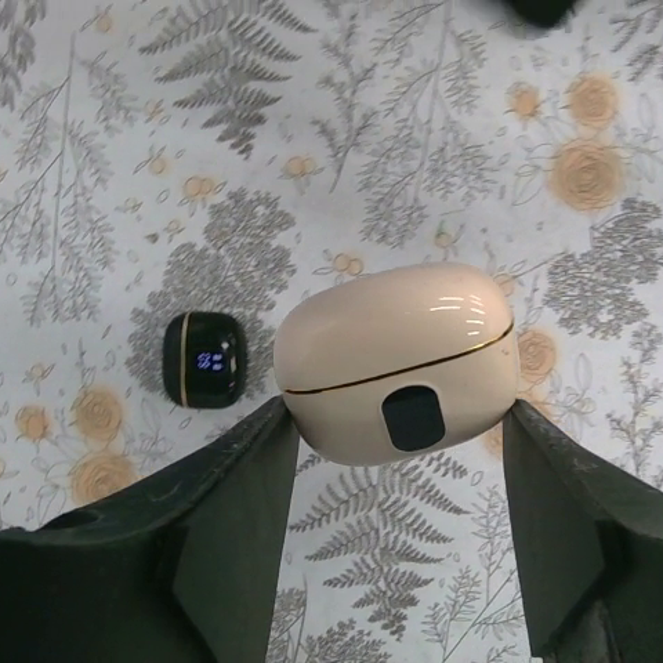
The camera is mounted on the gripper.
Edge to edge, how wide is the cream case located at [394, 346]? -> 5.1 centimeters
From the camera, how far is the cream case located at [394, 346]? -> 12.1 centimeters
